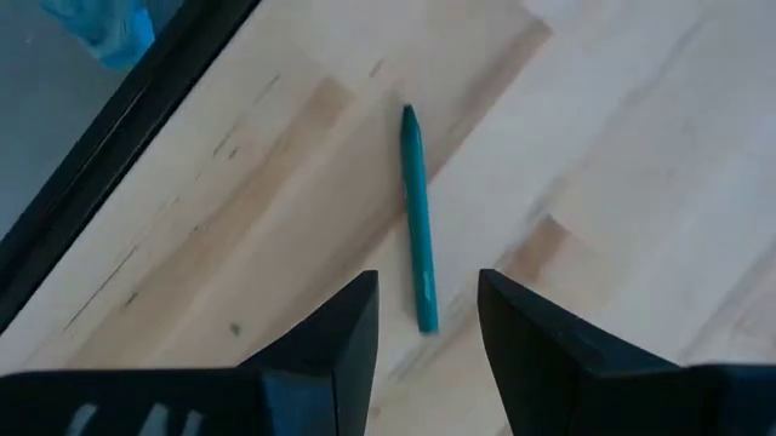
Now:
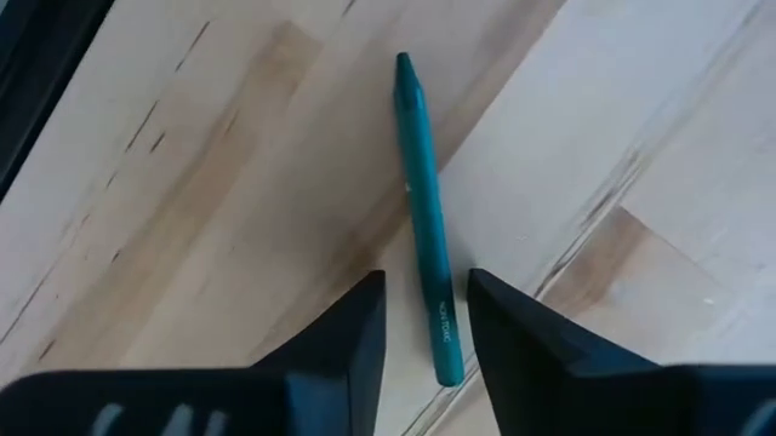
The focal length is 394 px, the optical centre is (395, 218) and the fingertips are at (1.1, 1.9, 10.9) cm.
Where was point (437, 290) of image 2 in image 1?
[422, 264]
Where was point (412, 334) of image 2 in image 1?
[402, 299]
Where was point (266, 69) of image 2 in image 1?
[313, 108]
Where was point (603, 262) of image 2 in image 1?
[538, 252]
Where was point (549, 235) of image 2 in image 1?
[502, 232]
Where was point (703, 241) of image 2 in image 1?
[602, 241]
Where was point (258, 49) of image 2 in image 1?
[310, 95]
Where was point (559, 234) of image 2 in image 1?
[508, 231]
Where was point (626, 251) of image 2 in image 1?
[552, 246]
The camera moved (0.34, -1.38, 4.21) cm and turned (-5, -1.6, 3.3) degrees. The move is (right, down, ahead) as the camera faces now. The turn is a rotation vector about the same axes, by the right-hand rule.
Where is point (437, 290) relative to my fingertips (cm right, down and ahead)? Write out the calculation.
Match in image 1: (422, 264)
Lens distortion: small
With the camera's turn undone = (422, 264) rotated by (5, 1.6, -3.3) degrees = (434, 228)
Shift in y = 228 - 290 = -62 px
Pixels from centre = 228 - 218 = 10 px
Depth = (focal length * move down - pixels from centre * move ahead) / shift = (394 * (-1.38) - 10 * 4.21) / (-62) = (-543.72 - 42.1) / (-62) = -585.82 / (-62) = 9.4 cm
Right of the camera = (x - centre x) * depth / focal length = (437 - 395) * 9.4 / 394 = 1.0 cm
Down from the camera = (y - centre y) * depth / focal length = (290 - 218) * 9.4 / 394 = 1.7 cm
From the fingertips = (right, down, depth) - fingertips = (1.0, 1.7, 9.4) - (1.1, 1.9, 10.9) = (-0.1, -0.2, -1.5) cm
Is that point where the fingertips would close? yes
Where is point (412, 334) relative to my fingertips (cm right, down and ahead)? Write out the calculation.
Match in image 1: (402, 299)
Lens distortion: small
With the camera's turn undone = (402, 299) rotated by (5, 1.6, -3.3) degrees = (416, 263)
Shift in y = 263 - 334 = -71 px
Pixels from centre = 263 - 218 = 45 px
Depth = (focal length * move down - pixels from centre * move ahead) / shift = (394 * (-1.38) - 45 * 4.21) / (-71) = (-543.72 - 189.45) / (-71) = -733.17 / (-71) = 10.3 cm
Right of the camera = (x - centre x) * depth / focal length = (412 - 395) * 10.3 / 394 = 0.4 cm
Down from the camera = (y - centre y) * depth / focal length = (334 - 218) * 10.3 / 394 = 3.0 cm
From the fingertips = (right, down, depth) - fingertips = (0.4, 3.0, 10.3) - (1.1, 1.9, 10.9) = (-0.7, 1.1, -0.6) cm
Is that point where the fingertips would close? yes
